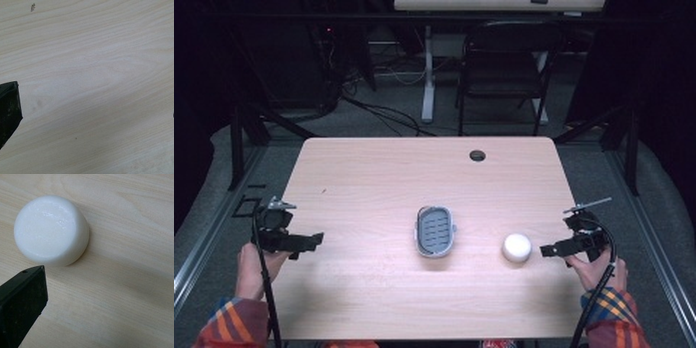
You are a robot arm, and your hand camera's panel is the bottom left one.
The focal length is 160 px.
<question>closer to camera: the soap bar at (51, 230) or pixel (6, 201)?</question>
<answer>The soap bar at (51, 230) is the nearer one.</answer>
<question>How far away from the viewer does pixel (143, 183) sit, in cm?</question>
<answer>It's roughly 16.2 centimetres from the lens.</answer>
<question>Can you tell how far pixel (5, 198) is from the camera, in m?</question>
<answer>Its depth is about 0.207 metres.</answer>
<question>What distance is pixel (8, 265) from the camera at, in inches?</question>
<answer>Around 7.7 inches.</answer>
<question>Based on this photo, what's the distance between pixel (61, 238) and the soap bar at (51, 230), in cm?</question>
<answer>1.2 centimetres or so.</answer>
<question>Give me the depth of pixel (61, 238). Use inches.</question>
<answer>Its depth is about 5.6 inches.</answer>
